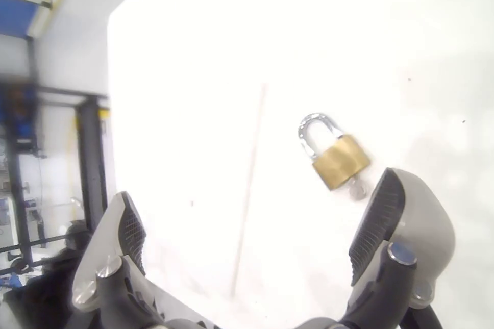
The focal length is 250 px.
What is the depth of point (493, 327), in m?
0.17
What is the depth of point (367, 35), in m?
0.20
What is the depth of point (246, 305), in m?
0.34
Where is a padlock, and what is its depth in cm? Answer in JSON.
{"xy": [344, 160], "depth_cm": 21.8}
